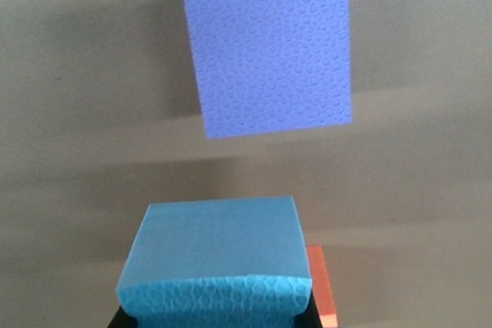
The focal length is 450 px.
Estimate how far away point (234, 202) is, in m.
0.187
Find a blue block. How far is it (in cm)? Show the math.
Pixel: (268, 34)
Opposite edges: (194, 61), (349, 44)
Apparent size = sqrt((349 - 194)^2 + (61 - 44)^2) = 156 px
True size: about 6.0 cm
Distance = focal length * true size / apparent size = 450 * 6.0 / 156 = 17.3 cm
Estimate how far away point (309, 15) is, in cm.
16.5
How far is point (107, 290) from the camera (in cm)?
29.8
